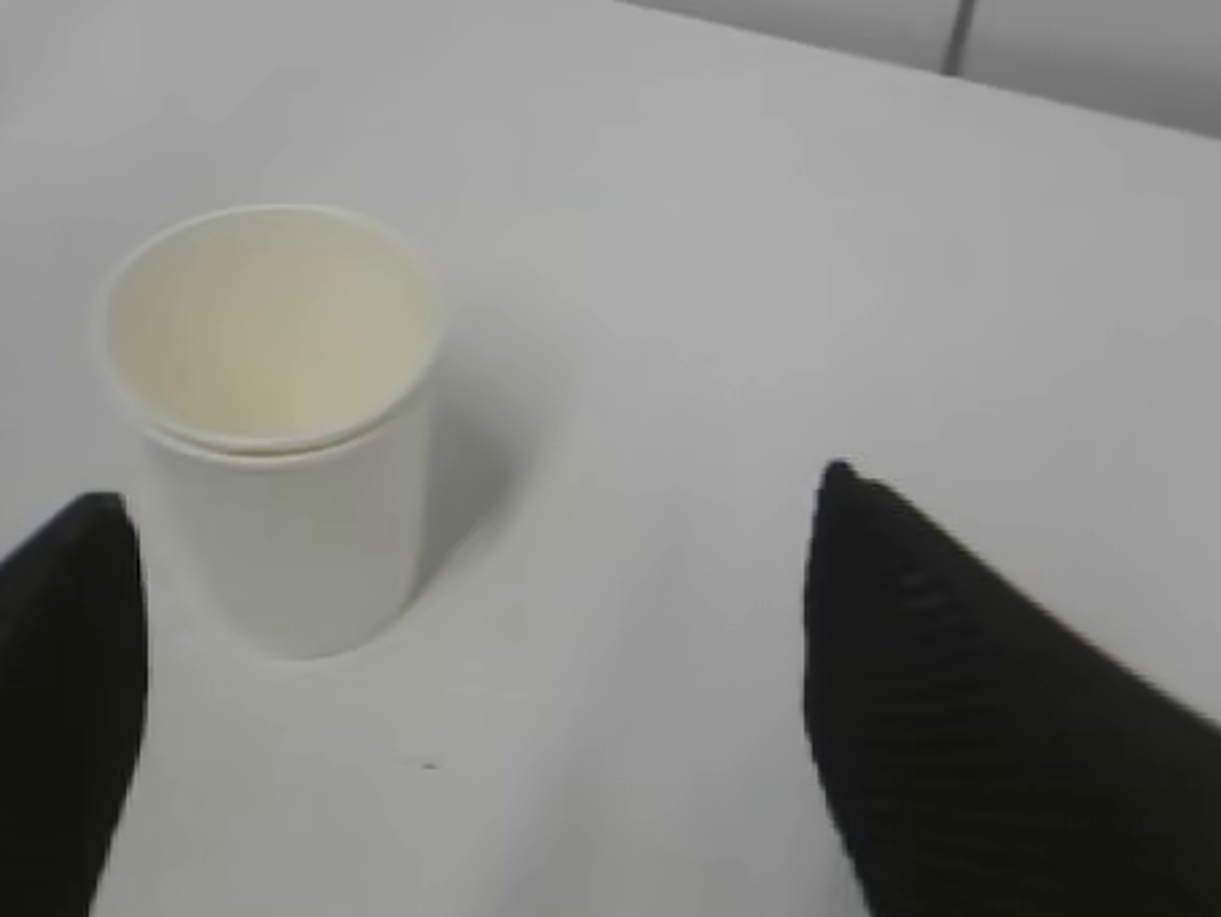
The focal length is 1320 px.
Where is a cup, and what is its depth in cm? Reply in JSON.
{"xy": [264, 332], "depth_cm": 31.1}
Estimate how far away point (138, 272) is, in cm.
28.9
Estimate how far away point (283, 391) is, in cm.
31.9
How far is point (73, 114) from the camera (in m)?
0.488
